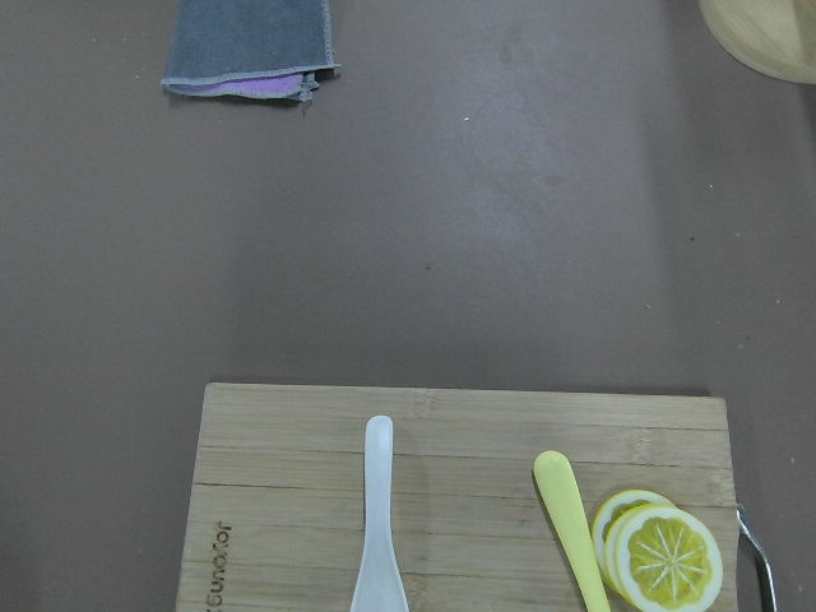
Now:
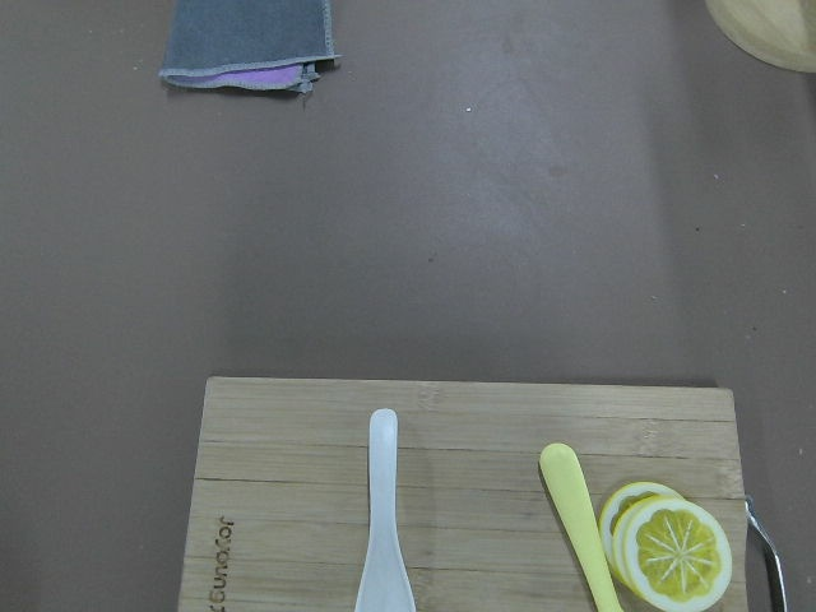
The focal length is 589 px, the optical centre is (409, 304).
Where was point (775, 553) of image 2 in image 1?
[767, 562]
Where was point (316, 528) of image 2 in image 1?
[312, 533]
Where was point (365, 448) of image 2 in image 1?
[361, 454]
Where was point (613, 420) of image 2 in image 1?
[607, 428]
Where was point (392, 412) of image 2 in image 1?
[388, 419]
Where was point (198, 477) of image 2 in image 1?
[196, 482]
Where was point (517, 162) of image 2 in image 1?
[513, 171]
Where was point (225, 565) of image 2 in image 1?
[222, 569]
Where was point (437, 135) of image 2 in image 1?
[435, 144]
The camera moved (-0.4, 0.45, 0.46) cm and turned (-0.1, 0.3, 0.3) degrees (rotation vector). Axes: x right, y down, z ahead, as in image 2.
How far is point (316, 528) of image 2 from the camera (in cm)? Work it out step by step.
Match in image 1: (312, 533)
Lens distortion: small
Corrected for the turn = (312, 533) rotated by (0.1, -0.3, -0.3) degrees = (310, 533)
Disparity in x = 310 − 316 = -6 px, too small to triangulate
Estimated depth ≈ 35.0 cm
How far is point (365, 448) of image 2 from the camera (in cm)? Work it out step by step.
Match in image 1: (361, 454)
Lens distortion: small
Corrected for the turn = (361, 454) rotated by (0.1, -0.3, -0.3) degrees = (359, 453)
Disparity in x = 359 − 365 = -6 px, too small to triangulate
Estimated depth ≈ 36.2 cm
